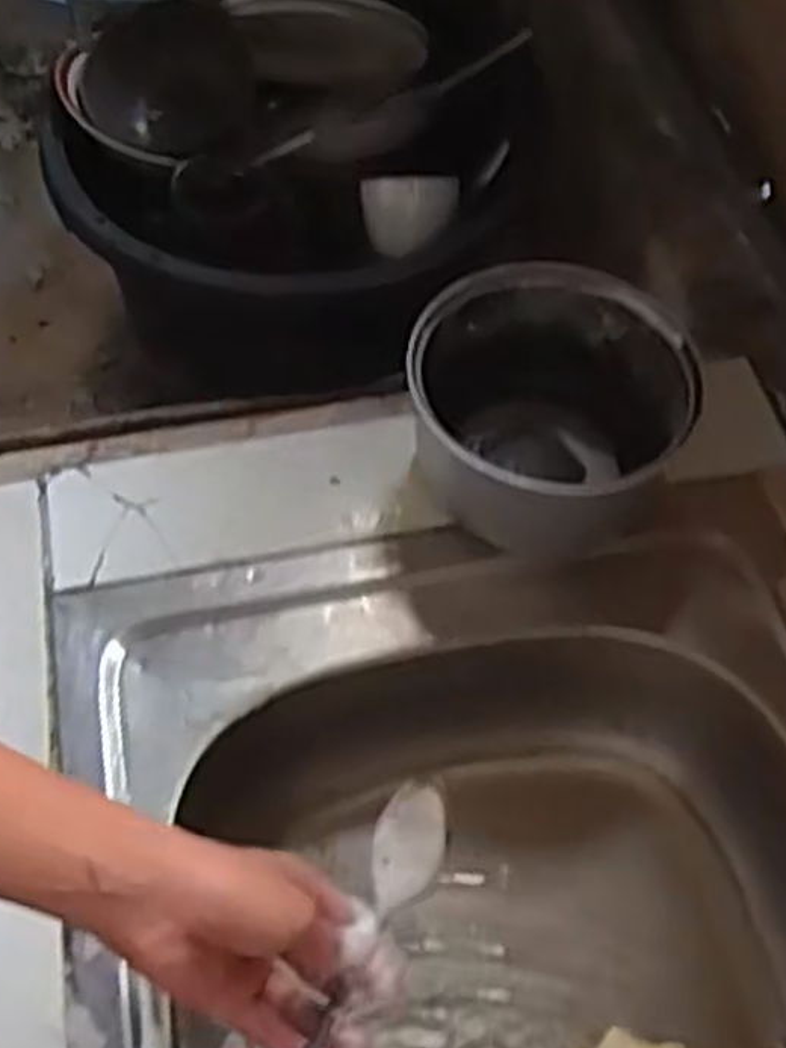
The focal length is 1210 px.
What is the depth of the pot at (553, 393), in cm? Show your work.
Edges: (408, 391), (705, 391)
Real span ≈ 18.7 cm
Span in the image = 705 − 408 = 297 px
Depth = focal length × real span / span in the image = 1210 × 18.7 / 297 = 76.2 cm
